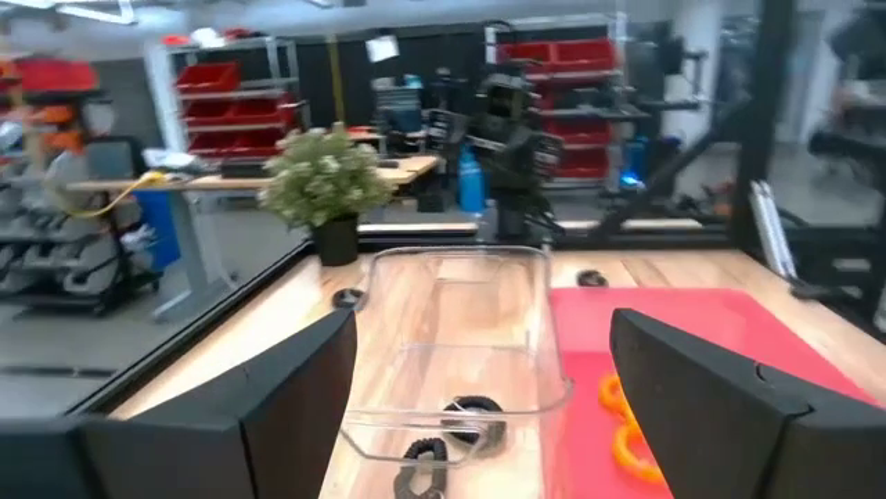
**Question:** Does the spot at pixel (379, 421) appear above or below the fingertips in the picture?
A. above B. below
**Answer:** B

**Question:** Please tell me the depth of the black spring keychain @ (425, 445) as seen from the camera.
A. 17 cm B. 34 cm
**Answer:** B

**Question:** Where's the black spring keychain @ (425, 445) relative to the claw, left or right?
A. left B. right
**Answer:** A

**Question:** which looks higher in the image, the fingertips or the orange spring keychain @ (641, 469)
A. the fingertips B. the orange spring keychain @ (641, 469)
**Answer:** A

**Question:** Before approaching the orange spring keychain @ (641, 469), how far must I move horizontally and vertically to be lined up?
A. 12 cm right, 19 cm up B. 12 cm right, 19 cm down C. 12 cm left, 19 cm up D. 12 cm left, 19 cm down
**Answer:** B

